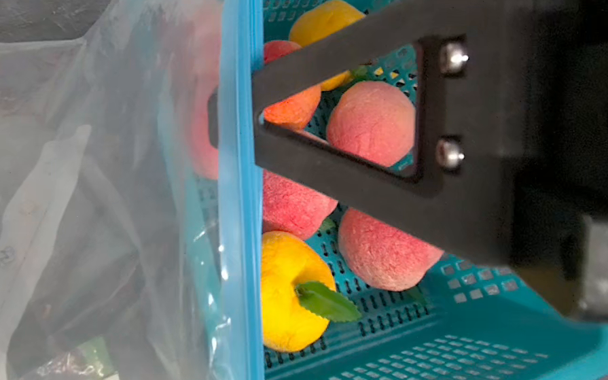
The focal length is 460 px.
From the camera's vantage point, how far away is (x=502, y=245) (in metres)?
0.117

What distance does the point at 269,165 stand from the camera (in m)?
0.132

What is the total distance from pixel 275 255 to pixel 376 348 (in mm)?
128

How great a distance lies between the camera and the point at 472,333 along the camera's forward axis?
1.270 feet

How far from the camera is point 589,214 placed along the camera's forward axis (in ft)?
0.307

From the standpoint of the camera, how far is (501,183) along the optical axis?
11.2cm

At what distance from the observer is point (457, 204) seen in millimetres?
119

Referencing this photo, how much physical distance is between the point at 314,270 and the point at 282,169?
18.7 centimetres

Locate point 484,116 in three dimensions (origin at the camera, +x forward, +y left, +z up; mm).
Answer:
(111, -37, 15)

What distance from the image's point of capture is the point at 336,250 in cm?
39.8

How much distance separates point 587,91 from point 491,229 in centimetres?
3.2

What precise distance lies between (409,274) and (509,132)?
10.05 inches

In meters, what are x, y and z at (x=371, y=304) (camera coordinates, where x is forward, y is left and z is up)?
(0.393, -0.048, -0.083)

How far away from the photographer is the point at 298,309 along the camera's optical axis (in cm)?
29.7

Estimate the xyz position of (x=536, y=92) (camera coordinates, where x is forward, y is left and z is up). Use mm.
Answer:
(108, -46, 19)

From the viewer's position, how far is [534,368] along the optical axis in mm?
318

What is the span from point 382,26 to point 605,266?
0.061 m
